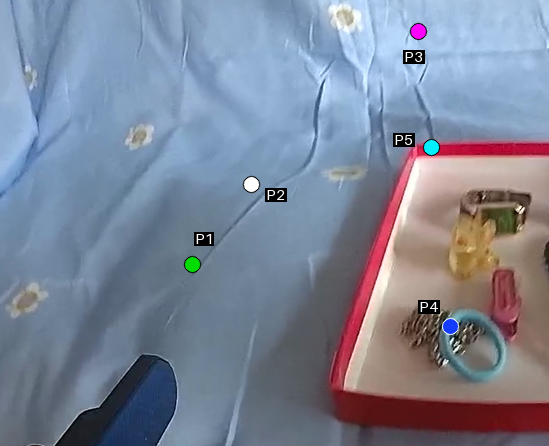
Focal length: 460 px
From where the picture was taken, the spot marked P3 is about 57.4 cm away.
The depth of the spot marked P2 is 46.4 cm.
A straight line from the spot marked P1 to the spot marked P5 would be 24.2 cm long.
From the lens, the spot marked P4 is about 23.4 cm away.
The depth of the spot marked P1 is 34.7 cm.
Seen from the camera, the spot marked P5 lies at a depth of 41.5 cm.
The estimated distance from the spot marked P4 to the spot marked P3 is 47.7 cm.
